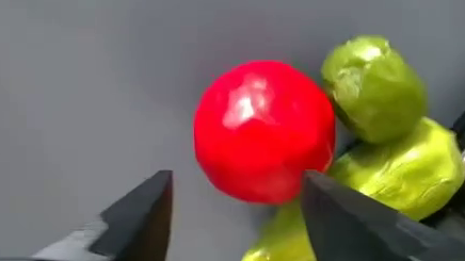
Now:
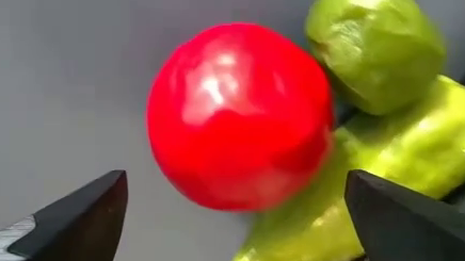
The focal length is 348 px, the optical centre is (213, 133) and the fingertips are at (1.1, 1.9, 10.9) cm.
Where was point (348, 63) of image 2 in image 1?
[349, 98]
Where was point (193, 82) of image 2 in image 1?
[234, 98]
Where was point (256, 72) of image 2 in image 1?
[279, 96]
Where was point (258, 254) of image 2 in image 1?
[267, 252]
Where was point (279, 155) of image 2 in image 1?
[289, 158]
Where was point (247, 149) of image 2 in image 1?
[269, 148]
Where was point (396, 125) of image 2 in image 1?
[388, 152]
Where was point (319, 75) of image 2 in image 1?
[327, 104]
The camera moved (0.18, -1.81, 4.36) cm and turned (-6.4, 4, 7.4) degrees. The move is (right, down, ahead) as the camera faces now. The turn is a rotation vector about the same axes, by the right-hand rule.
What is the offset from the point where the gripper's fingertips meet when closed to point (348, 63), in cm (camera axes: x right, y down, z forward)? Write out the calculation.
Match in image 1: (349, 98)
Lens distortion: small
Without the rotation = (349, 98) rotated by (6.4, -4, -7.4) degrees = (316, 44)
Parallax in x = 316 − 348 = -32 px
Pixels from centre = 316 − 213 = 103 px
Depth = (focal length × move right − pixels from centre × move ahead) ÷ parallax = (348 × 0.18 − 103 × 4.36) ÷ (-32) = (62.64 − 449.08) ÷ (-32) = -386.44 ÷ (-32) = 12.1 cm
Right of the camera = (x − centre x) × depth ÷ focal length = (348 − 213) × 12.1 ÷ 348 = 4.7 cm
Down from the camera = (y − centre y) × depth ÷ focal length = (63 − 133) × 12.1 ÷ 348 = -2.4 cm
Offset = (right, down, depth) − fingertips = (4.7, -2.4, 12.1) − (1.1, 1.9, 10.9) = (3.6, -4.3, 1.2) cm
Between the fingers? no
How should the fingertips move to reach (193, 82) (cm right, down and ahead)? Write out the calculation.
Match in image 1: (234, 98)
Lens distortion: small
Without the rotation = (234, 98) rotated by (6.4, -4, -7.4) degrees = (203, 57)
Parallax in y = 57 − 82 = -25 px
Pixels from centre = 57 − 133 = -76 px
Depth = (focal length × move down − pixels from centre × move ahead) ÷ parallax = (348 × (-1.81) − (-76) × 4.36) ÷ (-25) = (-629.88 − (-331.36)) ÷ (-25) = -298.52 ÷ (-25) = 11.9 cm
Right of the camera = (x − centre x) × depth ÷ focal length = (193 − 213) × 11.9 ÷ 348 = -0.7 cm
Down from the camera = (y − centre y) × depth ÷ focal length = (82 − 133) × 11.9 ÷ 348 = -1.7 cm
Offset = (right, down, depth) − fingertips = (-0.7, -1.7, 11.9) − (1.1, 1.9, 10.9) = (-1.8, -3.6, 1.0) cm
Between the fingers? no
